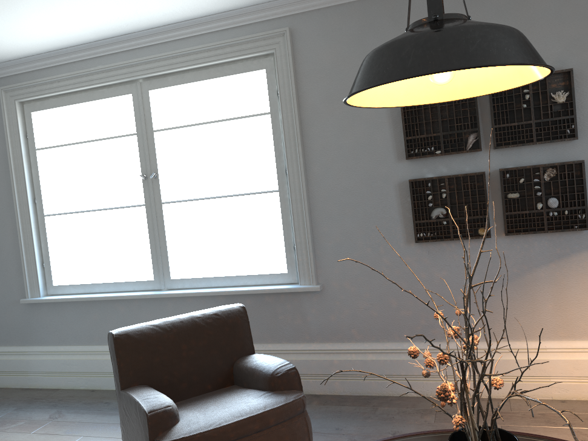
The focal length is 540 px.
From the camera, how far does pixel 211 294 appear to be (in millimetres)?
3983

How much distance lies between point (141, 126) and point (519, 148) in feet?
8.98

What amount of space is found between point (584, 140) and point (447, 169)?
80 centimetres

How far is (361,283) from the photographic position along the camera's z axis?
12.1 feet

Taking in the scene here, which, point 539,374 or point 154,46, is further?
point 154,46

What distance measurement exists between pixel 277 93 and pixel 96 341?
250 centimetres

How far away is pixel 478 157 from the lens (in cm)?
336

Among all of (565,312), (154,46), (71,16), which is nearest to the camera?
(565,312)

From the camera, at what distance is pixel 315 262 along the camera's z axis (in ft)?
12.4

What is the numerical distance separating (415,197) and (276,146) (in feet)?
3.47

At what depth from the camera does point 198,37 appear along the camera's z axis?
3.91 meters

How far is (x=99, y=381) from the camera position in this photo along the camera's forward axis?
4417 millimetres

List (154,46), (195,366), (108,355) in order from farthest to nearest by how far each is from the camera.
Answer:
(108,355), (154,46), (195,366)

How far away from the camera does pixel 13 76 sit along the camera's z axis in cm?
448

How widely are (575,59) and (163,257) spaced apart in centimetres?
314

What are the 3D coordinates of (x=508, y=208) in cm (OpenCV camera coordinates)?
(134, -8, 332)

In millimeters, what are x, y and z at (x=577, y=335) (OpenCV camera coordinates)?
(1732, 705, 3274)

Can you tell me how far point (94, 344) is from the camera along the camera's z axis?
14.6 feet

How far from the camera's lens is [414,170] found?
11.5 feet

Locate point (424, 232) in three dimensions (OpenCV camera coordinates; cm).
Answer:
(86, 8, 350)

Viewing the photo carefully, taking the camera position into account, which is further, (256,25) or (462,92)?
(256,25)

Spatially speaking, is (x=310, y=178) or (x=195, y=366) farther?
(x=310, y=178)

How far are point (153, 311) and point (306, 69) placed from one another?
2190mm
